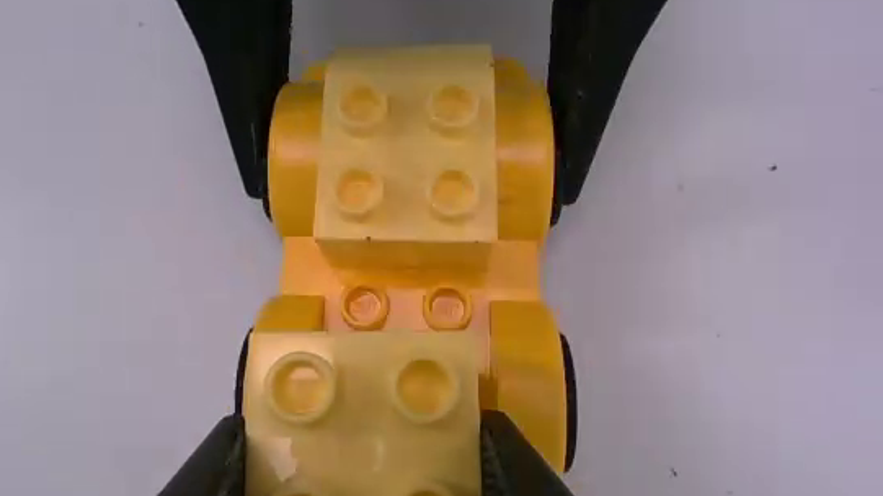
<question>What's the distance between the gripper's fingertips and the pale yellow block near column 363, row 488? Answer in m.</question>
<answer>0.013 m</answer>
